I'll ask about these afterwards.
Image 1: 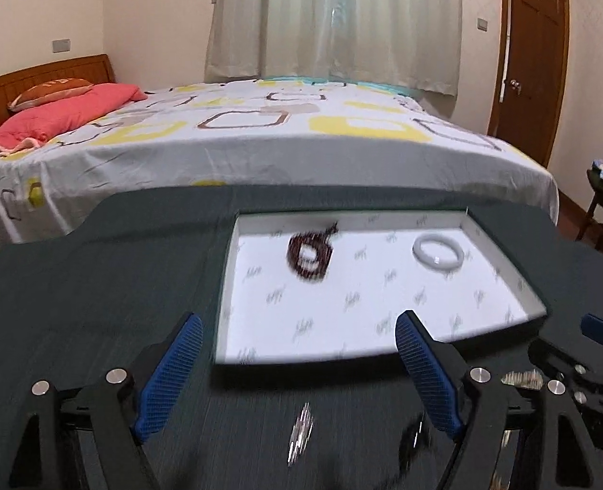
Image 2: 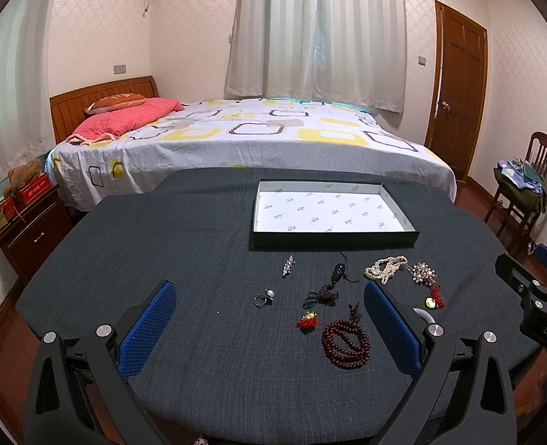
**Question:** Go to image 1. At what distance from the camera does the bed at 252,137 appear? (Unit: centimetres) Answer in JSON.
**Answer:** {"value_cm": 52.8}

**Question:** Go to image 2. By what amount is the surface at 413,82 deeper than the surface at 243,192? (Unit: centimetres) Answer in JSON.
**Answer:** {"value_cm": 99.1}

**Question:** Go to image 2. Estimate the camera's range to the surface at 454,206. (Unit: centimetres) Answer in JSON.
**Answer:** {"value_cm": 54.0}

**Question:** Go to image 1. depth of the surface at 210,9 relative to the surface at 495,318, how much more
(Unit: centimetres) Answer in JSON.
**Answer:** {"value_cm": 113.0}

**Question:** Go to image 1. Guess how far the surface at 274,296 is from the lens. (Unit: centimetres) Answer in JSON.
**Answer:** {"value_cm": 28.3}

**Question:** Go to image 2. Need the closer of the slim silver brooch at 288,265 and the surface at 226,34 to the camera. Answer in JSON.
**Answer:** {"value": "slim silver brooch at 288,265"}

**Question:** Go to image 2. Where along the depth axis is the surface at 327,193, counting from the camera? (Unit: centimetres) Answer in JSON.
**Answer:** {"value_cm": 55.4}

